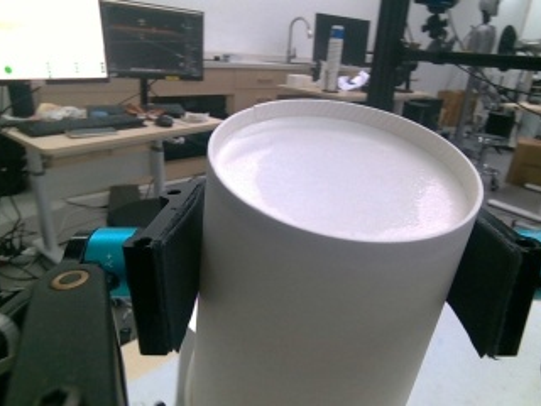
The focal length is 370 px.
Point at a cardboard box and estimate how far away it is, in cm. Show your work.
Pixel: (536, 153)
Endpoints: (529, 183), (539, 140)
Size in pixels = √((539 - 529)² + (183 - 140)²) = 44 px
Actual size ≈ 35.7 cm
Distance = focal length · actual size / size in pixels = 370 · 35.7 / 44 = 300.2 cm
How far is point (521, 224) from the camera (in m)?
2.235
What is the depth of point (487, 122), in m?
4.344
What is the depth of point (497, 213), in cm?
249.0
